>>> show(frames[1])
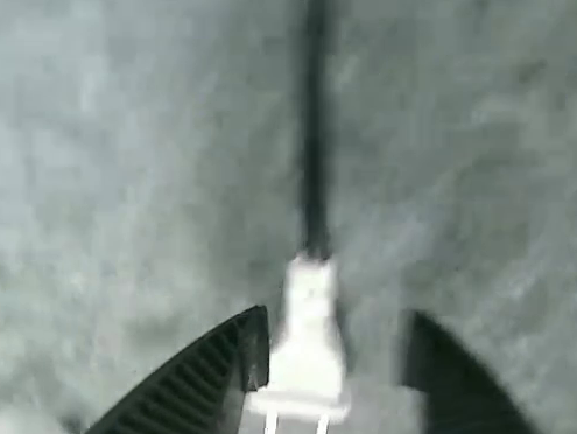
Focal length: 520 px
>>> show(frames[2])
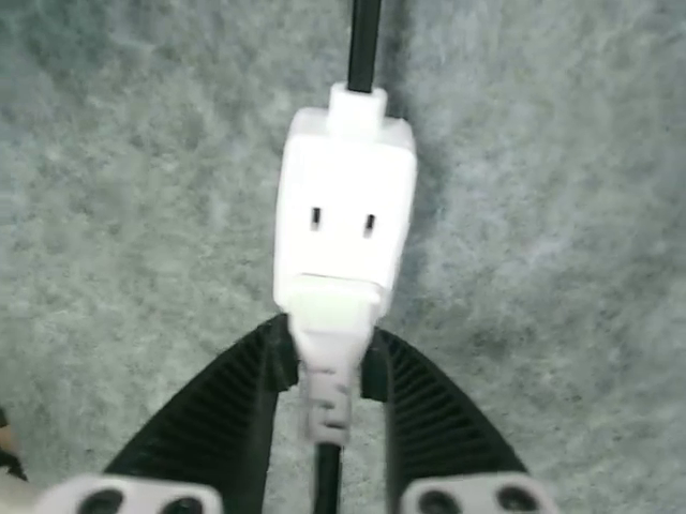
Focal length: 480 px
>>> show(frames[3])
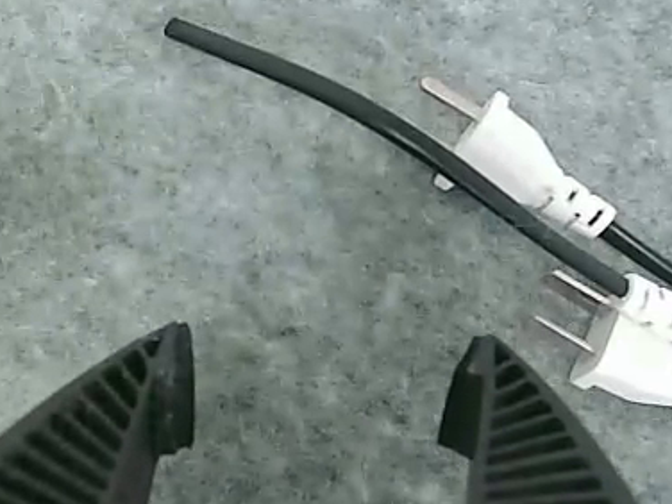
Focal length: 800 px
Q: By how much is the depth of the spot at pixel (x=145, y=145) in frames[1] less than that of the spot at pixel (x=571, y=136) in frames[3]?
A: 9.7 centimetres.
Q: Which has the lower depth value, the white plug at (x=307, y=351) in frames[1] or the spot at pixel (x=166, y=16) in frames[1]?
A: The spot at pixel (x=166, y=16) in frames[1].
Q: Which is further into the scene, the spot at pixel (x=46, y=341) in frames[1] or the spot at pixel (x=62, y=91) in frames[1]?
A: The spot at pixel (x=46, y=341) in frames[1].
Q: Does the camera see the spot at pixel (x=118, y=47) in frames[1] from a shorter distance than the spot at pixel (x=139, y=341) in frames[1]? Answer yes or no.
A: Yes.
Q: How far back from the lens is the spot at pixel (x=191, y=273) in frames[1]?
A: 12.6 centimetres.
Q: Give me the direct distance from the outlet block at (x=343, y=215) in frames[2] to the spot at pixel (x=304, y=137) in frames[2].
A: 1.8 centimetres.
